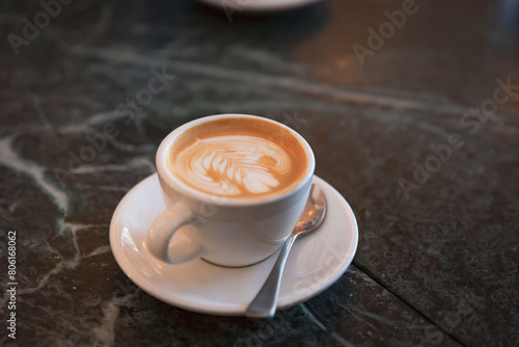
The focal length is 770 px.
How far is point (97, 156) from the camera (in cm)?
59.8
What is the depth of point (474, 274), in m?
0.498
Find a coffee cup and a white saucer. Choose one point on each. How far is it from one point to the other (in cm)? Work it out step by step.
Coffee cup: pixel (228, 189), depth ≈ 46.4 cm
White saucer: pixel (230, 282), depth ≈ 46.5 cm
Difference in the image plane ≈ 5.6 cm
Depth difference = 46.5 - 46.4 = 0.1 cm
Straight-line distance = √(difference in the image plane² + depth difference²) = √(5.6² + 0.1²) = 5.6 cm
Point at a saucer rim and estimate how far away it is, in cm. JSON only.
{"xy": [221, 308], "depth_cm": 43.4}
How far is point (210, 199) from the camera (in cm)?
44.1
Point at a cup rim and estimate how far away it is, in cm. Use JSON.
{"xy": [224, 198], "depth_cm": 44.1}
